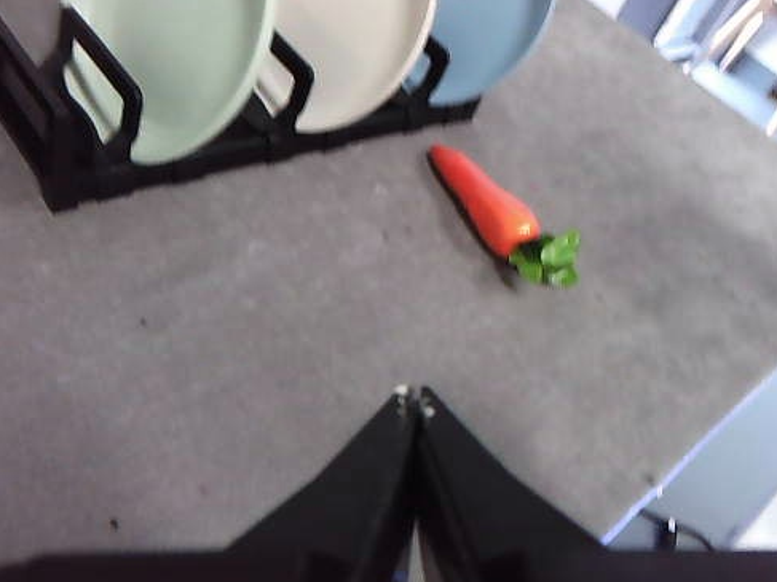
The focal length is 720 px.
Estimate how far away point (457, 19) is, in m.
0.661
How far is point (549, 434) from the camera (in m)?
0.469
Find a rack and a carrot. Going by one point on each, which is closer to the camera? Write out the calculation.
Rack: pixel (77, 168), depth ≈ 45.6 cm
Carrot: pixel (506, 224), depth ≈ 55.8 cm
Comparison: 45.6 < 55.8
Closer to the camera: rack
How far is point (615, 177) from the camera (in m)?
0.731
